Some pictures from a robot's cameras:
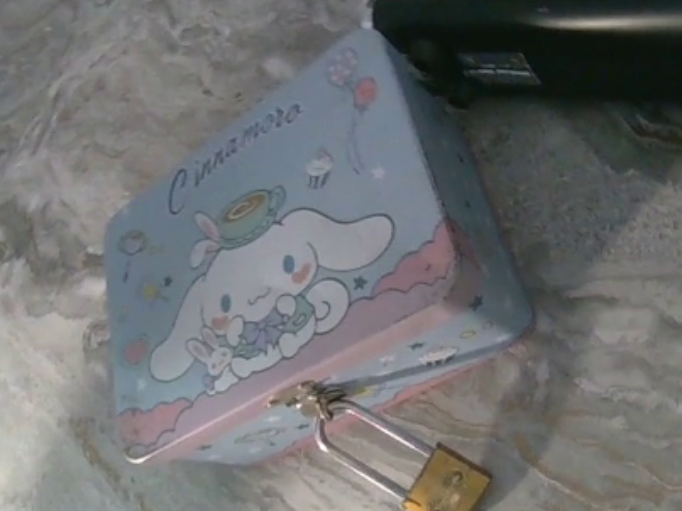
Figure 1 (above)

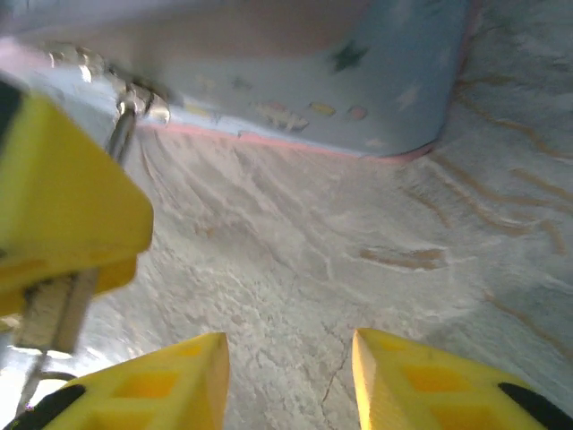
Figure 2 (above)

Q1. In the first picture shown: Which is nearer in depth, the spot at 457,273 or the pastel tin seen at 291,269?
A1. the spot at 457,273

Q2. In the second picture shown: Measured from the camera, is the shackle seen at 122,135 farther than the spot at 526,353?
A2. yep

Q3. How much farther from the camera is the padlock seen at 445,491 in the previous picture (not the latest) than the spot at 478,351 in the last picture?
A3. 16.6cm

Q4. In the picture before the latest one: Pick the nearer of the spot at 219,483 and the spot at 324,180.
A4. the spot at 324,180

